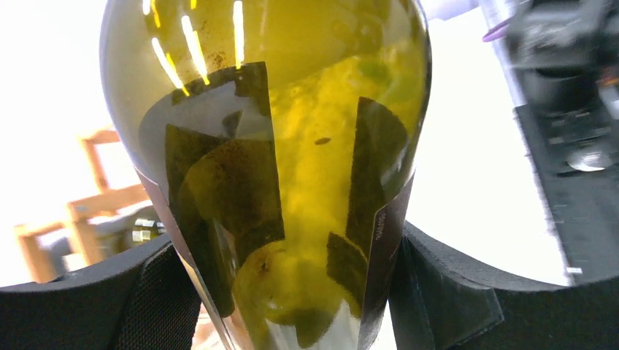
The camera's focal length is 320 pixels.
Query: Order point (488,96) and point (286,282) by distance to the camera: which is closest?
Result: Point (286,282)
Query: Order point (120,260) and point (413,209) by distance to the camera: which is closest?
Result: Point (120,260)
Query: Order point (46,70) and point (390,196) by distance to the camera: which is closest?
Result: Point (390,196)
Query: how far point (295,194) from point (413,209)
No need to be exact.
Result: 347 millimeters
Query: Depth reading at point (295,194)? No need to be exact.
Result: 64 millimeters
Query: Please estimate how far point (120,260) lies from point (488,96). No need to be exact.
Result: 460 millimeters
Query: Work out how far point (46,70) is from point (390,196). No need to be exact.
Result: 802 millimeters
